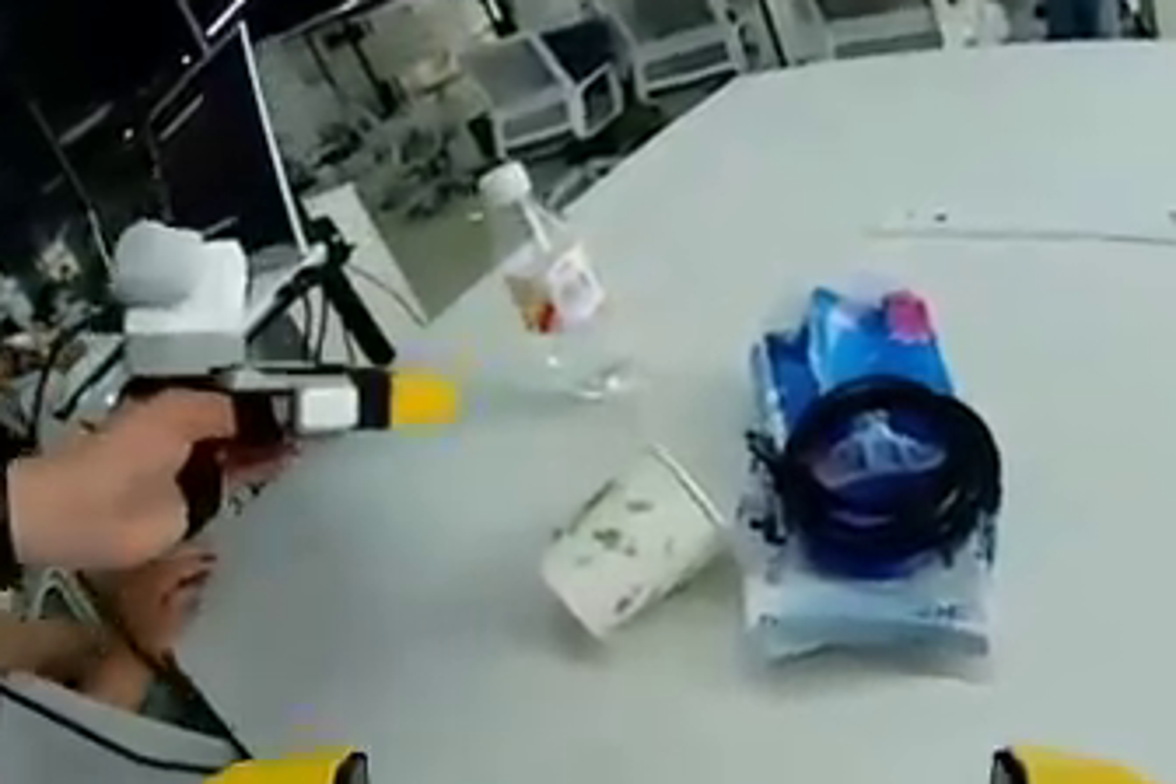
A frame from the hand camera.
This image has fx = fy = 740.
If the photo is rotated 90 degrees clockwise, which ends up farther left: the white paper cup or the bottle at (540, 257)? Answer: the white paper cup
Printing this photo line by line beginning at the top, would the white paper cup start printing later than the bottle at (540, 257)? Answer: yes
